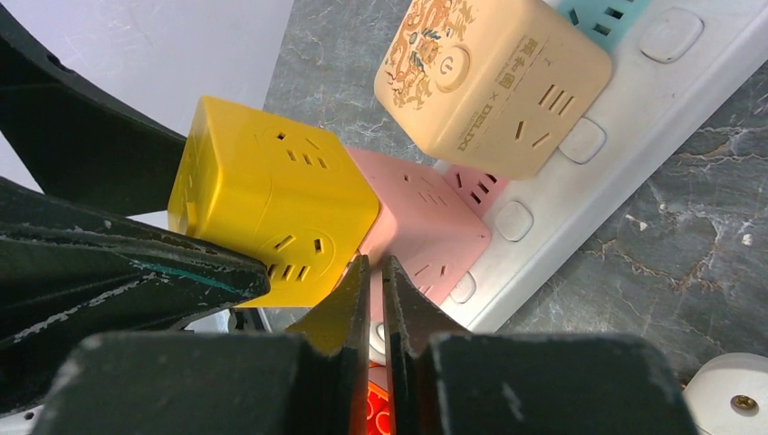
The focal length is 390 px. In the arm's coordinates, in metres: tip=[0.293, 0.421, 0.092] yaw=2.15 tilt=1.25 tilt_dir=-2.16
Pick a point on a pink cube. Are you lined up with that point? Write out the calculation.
Pink cube: at (427, 230)
Where the gripper would land, going straight down: (431, 265)
Error right in the image: about 0.012 m
Error up in the image: about 0.013 m
Image right, in the arm's axes = (cos(yaw), sin(yaw)) = (cos(2.15), sin(2.15)) = (-0.547, 0.837)
Image up, in the arm's axes = (-sin(yaw), cos(yaw)) = (-0.837, -0.547)
Move = error right * image right + error up * image up = 0.012 * (-0.547, 0.837) + 0.013 * (-0.837, -0.547) = (-0.017, 0.003) m
Goal = tip + move = (0.293, 0.421) + (-0.017, 0.003) = (0.276, 0.424) m
Length of the move = sqrt((-0.017)^2 + 0.003^2) = 0.017 m
Lined up (within 0.02 m)? 0.017 < 0.02, so yes
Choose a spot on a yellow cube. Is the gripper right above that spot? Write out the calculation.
Yellow cube: at (273, 197)
Where the gripper would land, going straight down: (431, 265)
Error right in the image: about 0.003 m
Error up in the image: about 0.019 m
Image right, in the arm's axes = (cos(yaw), sin(yaw)) = (cos(2.15), sin(2.15)) = (-0.547, 0.837)
Image up, in the arm's axes = (-sin(yaw), cos(yaw)) = (-0.837, -0.547)
Move = error right * image right + error up * image up = 0.003 * (-0.547, 0.837) + 0.019 * (-0.837, -0.547) = (-0.018, -0.008) m
Goal = tip + move = (0.293, 0.421) + (-0.018, -0.008) = (0.275, 0.413) m
Length of the move = sqrt((-0.018)^2 + (-0.008)^2) = 0.01970 m
Lined up (within 0.02 m)? 0.01970 < 0.02, so yes
